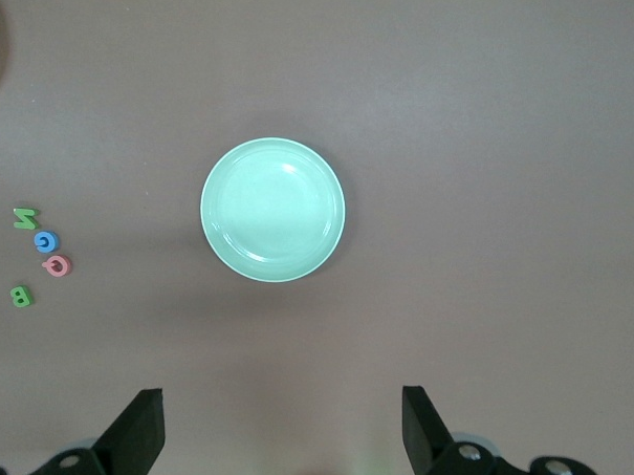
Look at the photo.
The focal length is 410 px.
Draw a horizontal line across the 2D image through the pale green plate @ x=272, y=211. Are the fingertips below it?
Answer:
Yes.
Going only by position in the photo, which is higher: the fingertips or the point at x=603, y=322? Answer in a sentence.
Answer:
The point at x=603, y=322 is higher in the photo.
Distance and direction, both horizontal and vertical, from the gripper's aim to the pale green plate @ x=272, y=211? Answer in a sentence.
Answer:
Depth aside, aligning with the pale green plate needs a move of 1.5 inches left and 2.4 inches up.
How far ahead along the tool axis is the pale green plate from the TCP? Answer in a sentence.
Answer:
The approach-axis offset between the TCP and the pale green plate is 16.6 inches.
